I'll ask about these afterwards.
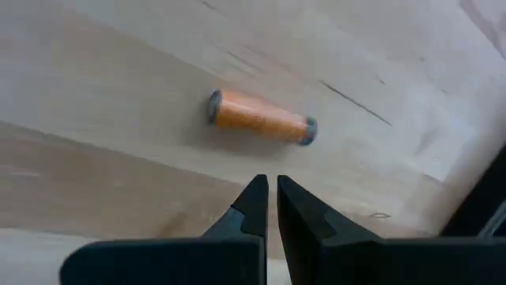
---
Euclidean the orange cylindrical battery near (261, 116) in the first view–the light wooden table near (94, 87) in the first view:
2.7 inches
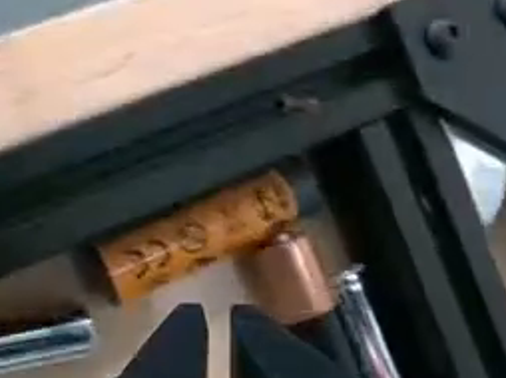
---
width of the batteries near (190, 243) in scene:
0.5 inches
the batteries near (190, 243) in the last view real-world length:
1.7 inches
